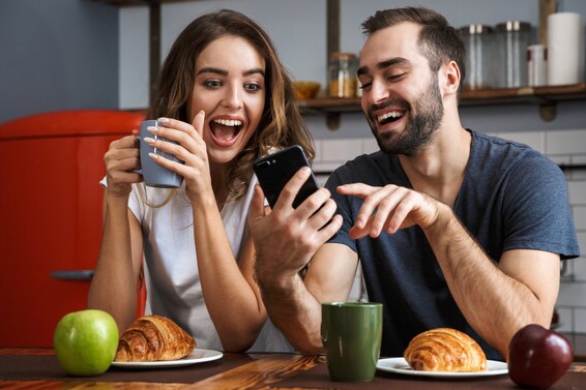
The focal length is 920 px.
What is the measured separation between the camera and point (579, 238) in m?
3.43

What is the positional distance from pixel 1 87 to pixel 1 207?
50 centimetres

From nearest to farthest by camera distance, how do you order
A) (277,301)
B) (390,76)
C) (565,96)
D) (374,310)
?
1. (374,310)
2. (277,301)
3. (390,76)
4. (565,96)

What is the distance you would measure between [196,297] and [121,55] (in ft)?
8.50

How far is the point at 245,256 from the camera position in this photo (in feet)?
6.51

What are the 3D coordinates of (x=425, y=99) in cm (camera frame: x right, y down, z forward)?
(29, -21, 203)

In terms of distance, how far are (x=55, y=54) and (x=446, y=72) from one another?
2.32m

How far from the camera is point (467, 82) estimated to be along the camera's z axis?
139 inches

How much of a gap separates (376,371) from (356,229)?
239 mm

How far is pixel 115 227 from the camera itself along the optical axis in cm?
191

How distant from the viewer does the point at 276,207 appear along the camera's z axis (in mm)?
1497

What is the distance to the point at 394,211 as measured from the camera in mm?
1530

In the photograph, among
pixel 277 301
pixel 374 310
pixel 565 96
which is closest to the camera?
pixel 374 310

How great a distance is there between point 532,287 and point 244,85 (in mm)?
792

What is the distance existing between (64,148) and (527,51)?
1792mm

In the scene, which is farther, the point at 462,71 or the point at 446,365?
the point at 462,71

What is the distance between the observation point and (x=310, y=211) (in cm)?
148

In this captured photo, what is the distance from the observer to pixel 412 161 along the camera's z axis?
2088mm

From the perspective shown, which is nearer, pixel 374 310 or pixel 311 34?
pixel 374 310

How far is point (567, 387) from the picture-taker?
4.29 feet

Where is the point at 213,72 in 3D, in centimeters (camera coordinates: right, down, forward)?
(-18, -28, 208)

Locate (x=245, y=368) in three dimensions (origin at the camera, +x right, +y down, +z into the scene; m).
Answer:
(-0.08, 0.28, 1.48)
